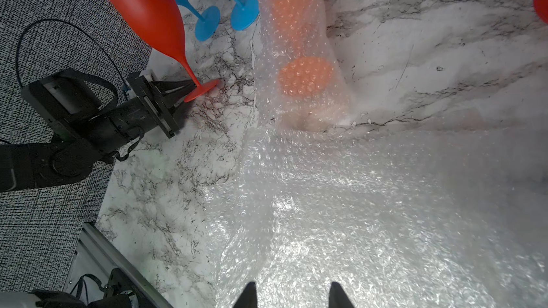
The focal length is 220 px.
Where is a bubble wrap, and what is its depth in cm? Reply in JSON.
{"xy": [302, 94], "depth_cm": 25.5}
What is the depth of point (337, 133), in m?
0.296
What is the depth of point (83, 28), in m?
0.516
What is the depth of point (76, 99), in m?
0.315
